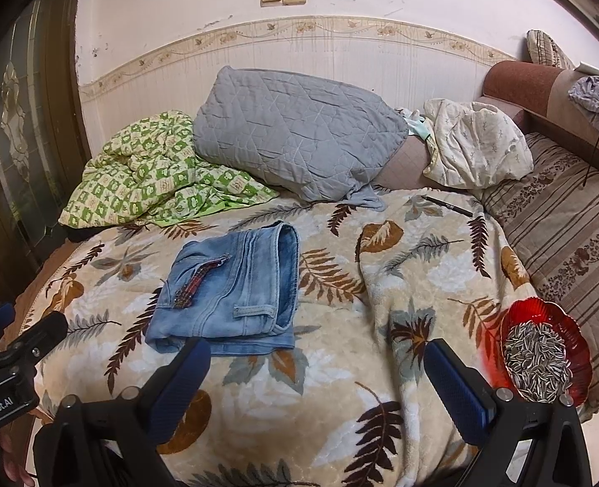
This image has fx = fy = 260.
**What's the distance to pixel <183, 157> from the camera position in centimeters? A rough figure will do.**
64 cm

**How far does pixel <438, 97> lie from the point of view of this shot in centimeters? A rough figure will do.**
81 cm

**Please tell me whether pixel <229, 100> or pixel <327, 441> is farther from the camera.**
pixel <229, 100>

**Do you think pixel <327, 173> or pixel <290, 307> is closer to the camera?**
pixel <290, 307>

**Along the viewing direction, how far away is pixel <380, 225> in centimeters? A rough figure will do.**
54 cm

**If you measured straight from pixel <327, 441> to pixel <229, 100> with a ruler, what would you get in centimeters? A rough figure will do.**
83 cm

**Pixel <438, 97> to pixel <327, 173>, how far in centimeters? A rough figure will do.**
69 cm

